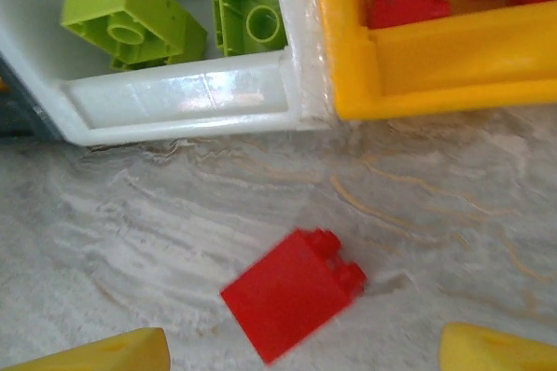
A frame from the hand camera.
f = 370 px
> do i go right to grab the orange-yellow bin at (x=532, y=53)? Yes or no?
yes
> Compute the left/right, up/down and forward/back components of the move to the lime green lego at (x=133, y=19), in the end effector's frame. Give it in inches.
left: 2.4 in / up: 3.0 in / forward: 3.0 in
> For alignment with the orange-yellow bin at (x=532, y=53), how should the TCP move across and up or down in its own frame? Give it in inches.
right: 2.5 in / up: 2.7 in
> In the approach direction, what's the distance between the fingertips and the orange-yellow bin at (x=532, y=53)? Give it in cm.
~3.9 cm
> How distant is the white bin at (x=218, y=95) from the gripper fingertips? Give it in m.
~0.090 m
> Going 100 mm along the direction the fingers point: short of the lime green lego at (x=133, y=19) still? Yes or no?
no
